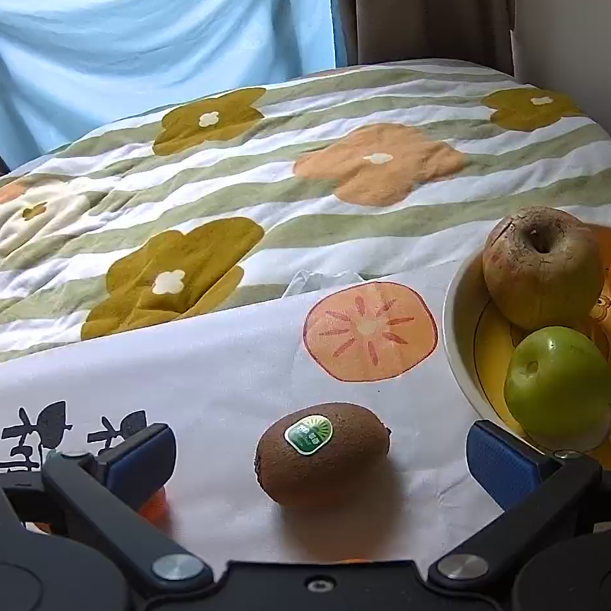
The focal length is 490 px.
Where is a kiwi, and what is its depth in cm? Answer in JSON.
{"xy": [322, 462], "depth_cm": 20.8}
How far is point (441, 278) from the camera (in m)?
0.33
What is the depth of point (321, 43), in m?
1.37
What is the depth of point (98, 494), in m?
0.08
